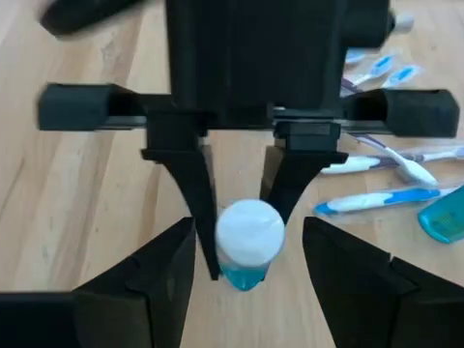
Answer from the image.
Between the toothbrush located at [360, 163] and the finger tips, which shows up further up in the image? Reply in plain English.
The toothbrush located at [360, 163] is further up in the image.
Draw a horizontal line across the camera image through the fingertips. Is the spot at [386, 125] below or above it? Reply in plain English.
The spot at [386, 125] appears above the fingertips in the camera image.
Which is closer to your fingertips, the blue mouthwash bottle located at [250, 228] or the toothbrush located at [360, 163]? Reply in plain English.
Go with the blue mouthwash bottle.
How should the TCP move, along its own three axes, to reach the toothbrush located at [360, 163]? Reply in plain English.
Go 0.118 m right, 0.035 m down and 0.174 m forward.
